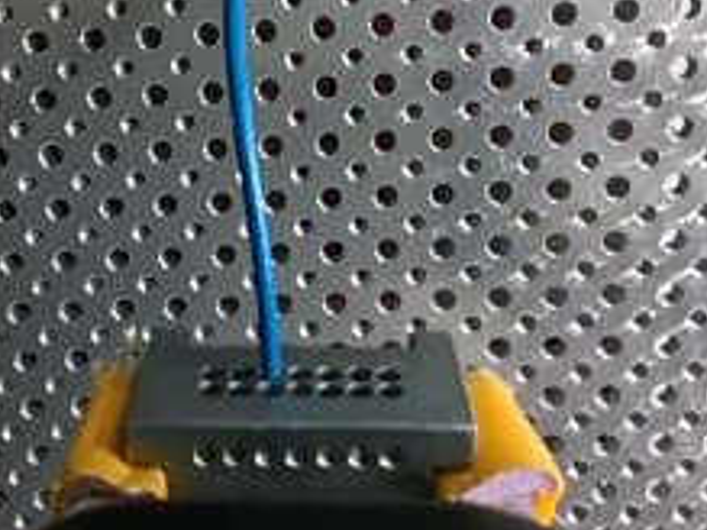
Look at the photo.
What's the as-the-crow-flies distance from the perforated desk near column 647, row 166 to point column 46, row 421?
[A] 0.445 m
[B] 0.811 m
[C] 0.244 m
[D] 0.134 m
[C] 0.244 m
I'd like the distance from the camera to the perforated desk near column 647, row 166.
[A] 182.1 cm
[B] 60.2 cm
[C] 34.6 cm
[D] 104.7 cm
[C] 34.6 cm
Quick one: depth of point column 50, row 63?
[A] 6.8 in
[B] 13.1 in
[B] 13.1 in
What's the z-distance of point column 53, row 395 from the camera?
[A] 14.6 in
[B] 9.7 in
[A] 14.6 in
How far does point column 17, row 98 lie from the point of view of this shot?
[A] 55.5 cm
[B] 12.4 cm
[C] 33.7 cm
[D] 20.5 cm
[C] 33.7 cm
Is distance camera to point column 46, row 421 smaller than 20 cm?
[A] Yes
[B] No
[B] No
